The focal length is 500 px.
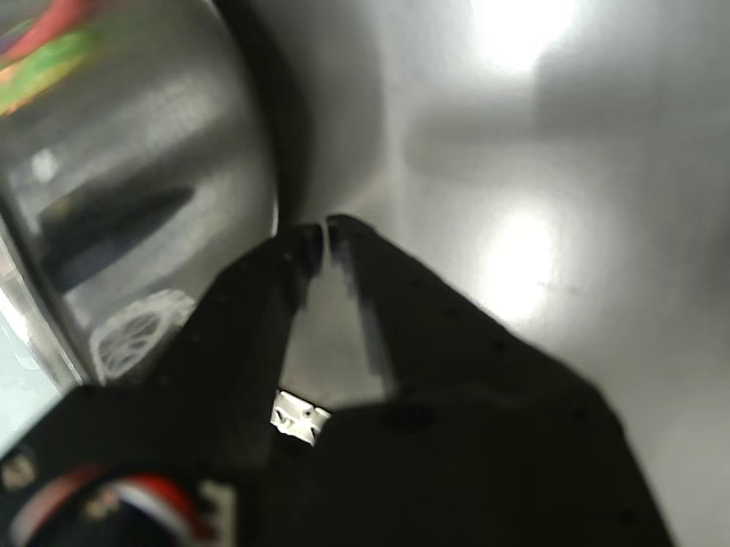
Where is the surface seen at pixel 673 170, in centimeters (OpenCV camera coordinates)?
(7.8, -2.6, 9.6)

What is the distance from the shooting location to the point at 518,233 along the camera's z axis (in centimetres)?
13.4

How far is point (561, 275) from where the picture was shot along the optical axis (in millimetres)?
133

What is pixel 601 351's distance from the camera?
13.8 cm

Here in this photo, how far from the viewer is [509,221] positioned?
134 millimetres

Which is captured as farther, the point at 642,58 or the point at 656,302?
the point at 656,302

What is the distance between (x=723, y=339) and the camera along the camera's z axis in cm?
10.8

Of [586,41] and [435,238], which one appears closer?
[586,41]

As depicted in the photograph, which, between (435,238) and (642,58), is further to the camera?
(435,238)

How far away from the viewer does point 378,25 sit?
119mm

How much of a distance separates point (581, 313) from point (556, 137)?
0.183 ft

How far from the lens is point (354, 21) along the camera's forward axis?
0.12 metres

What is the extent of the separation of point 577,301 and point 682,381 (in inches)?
1.88

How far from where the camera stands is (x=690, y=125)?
87 millimetres

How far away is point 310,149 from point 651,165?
10.8 cm

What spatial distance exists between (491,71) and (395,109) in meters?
0.03

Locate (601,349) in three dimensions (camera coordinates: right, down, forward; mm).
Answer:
(79, 23, 138)

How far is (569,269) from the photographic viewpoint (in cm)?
13.0

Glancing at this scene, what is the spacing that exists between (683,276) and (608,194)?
1.28 inches

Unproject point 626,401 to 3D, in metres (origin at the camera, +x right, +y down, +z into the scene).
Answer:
(0.093, 0.043, 0.142)

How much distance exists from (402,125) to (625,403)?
0.387 ft
